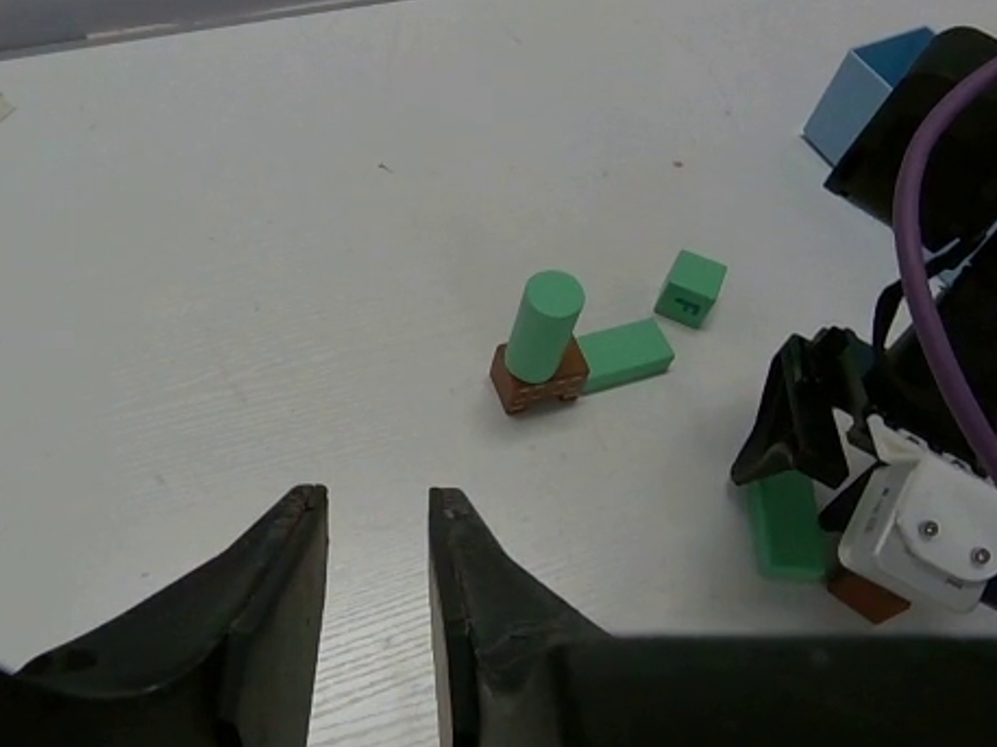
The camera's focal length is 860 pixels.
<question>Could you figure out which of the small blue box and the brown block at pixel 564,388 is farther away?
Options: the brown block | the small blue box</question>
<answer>the small blue box</answer>
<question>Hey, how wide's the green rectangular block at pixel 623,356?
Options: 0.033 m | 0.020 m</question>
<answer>0.033 m</answer>
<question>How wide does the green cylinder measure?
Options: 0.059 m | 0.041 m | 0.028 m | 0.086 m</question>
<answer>0.028 m</answer>
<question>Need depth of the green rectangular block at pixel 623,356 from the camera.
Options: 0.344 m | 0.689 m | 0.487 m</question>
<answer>0.487 m</answer>
